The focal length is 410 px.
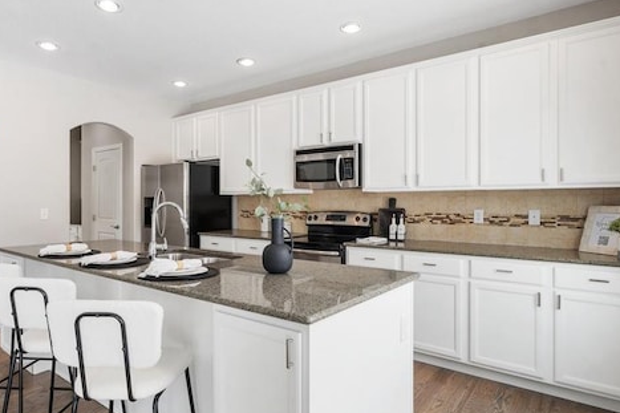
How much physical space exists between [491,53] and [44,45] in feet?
12.1

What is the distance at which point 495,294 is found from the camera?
2.86 meters

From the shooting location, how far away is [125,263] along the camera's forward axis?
2.24 metres

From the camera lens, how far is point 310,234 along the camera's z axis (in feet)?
14.4

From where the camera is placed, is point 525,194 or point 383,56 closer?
point 525,194

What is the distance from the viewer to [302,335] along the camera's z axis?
1.35 metres

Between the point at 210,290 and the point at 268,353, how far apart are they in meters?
0.37

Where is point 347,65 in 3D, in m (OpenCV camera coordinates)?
(0.37, -1.43, 4.24)

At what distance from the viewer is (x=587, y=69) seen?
275 cm

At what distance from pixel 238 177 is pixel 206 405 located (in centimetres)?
315

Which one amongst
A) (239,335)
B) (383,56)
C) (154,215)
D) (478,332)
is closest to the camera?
(239,335)

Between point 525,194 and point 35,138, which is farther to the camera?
point 35,138

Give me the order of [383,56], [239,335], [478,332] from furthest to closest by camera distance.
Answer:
[383,56], [478,332], [239,335]

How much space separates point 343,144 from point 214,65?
1586mm

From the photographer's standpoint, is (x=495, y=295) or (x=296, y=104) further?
(x=296, y=104)

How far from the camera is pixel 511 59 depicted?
3019 millimetres

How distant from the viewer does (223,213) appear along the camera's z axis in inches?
201

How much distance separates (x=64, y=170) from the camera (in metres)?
4.35

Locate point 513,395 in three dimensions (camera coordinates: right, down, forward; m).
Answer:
(1.30, 1.22, 2.77)

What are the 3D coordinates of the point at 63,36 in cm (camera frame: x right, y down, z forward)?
(-206, -141, 331)

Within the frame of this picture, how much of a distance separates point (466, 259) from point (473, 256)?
0.06 meters

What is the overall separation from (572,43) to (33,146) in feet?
15.6

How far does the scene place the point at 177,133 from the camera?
5.36 meters
